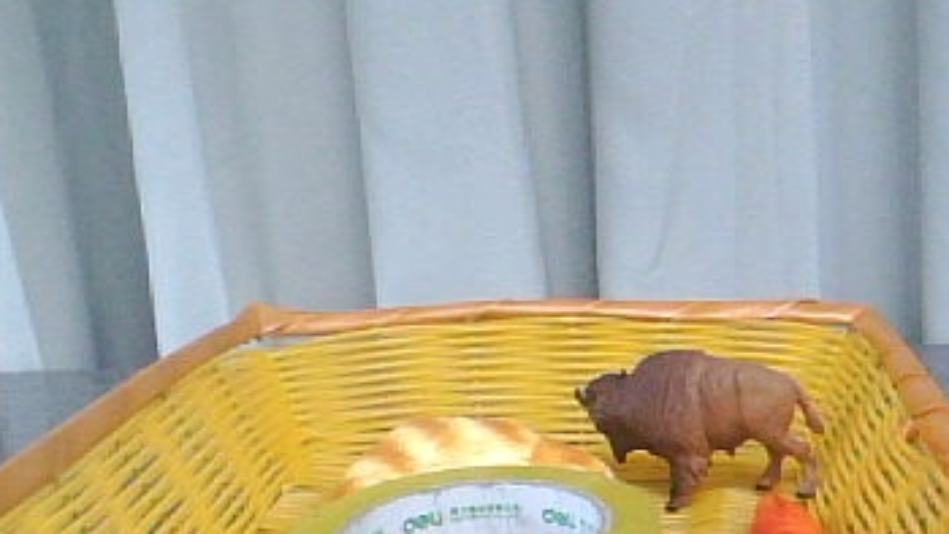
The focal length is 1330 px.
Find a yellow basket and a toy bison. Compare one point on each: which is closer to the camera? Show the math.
Yellow basket: at (145, 516), depth ≈ 44.8 cm
Toy bison: at (681, 407), depth ≈ 50.7 cm
Comparison: 44.8 < 50.7
Answer: yellow basket
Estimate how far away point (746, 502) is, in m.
0.523
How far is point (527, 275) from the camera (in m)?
0.773
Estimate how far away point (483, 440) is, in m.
0.507
